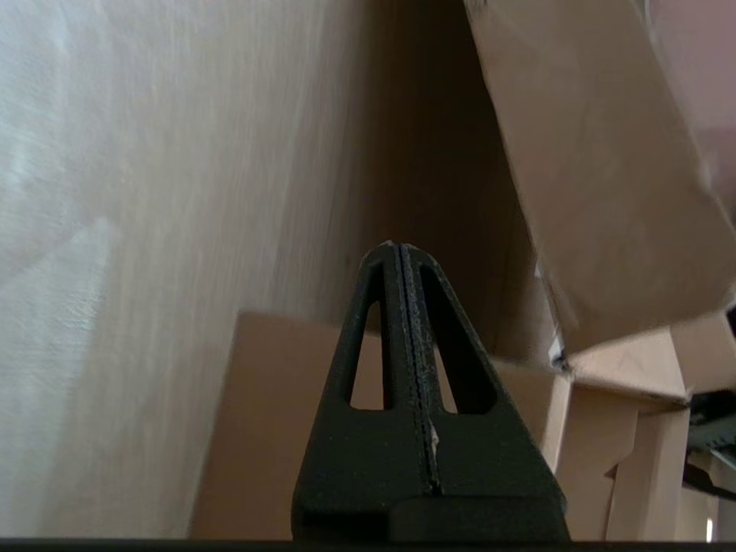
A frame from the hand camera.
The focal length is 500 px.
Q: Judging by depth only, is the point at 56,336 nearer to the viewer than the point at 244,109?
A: Yes
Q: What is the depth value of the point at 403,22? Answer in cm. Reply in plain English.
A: 32.4 cm or so.
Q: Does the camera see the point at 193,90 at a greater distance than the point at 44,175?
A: Yes
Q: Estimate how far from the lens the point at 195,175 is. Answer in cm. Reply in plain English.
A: Looks like 20.8 cm.
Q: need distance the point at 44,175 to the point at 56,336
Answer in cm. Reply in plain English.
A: Somewhere around 5.4 cm.
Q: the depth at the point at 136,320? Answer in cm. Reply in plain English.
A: Around 18.9 cm.
